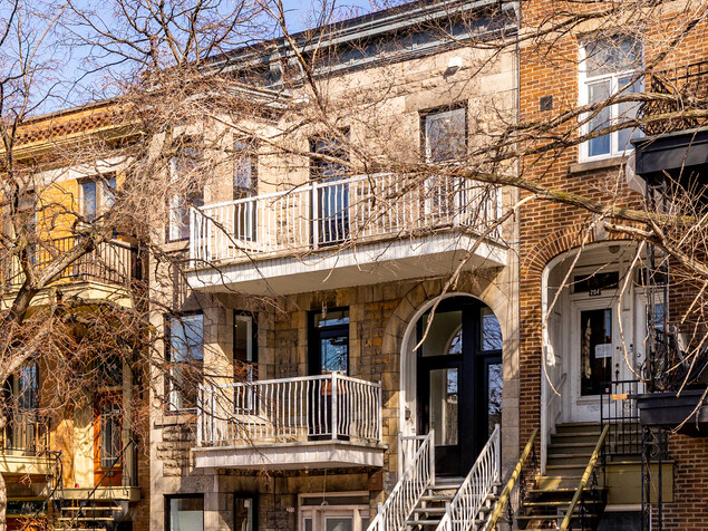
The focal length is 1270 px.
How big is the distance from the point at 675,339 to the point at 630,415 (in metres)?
2.66

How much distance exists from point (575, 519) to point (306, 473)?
222 inches

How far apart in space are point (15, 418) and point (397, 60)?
9.17 m

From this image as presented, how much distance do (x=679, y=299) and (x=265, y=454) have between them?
22.5ft

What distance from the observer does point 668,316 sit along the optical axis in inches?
680

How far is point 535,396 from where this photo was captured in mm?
19189

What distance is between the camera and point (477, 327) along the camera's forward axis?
825 inches

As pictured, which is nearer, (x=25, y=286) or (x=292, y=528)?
(x=25, y=286)

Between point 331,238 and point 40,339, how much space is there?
5035 mm

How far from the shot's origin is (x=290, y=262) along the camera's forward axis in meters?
20.2

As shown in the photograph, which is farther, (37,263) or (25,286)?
(37,263)

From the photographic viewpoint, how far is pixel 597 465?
18.4 m

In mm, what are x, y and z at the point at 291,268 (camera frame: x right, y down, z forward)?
(-990, 45, 20131)

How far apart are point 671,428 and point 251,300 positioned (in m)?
7.90

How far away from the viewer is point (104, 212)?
18.9 meters

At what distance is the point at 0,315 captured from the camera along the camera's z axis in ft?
59.4

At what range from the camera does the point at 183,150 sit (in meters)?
18.2

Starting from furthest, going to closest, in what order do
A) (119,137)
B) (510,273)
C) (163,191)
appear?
(119,137)
(510,273)
(163,191)

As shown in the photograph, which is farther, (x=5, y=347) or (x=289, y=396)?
(x=289, y=396)

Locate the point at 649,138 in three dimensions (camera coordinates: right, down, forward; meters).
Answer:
(3.15, -1.35, 13.68)

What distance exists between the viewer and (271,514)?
2229 centimetres

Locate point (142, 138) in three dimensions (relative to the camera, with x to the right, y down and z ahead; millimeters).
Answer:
(-3080, -1838, 18481)

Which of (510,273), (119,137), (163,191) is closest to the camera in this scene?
(163,191)
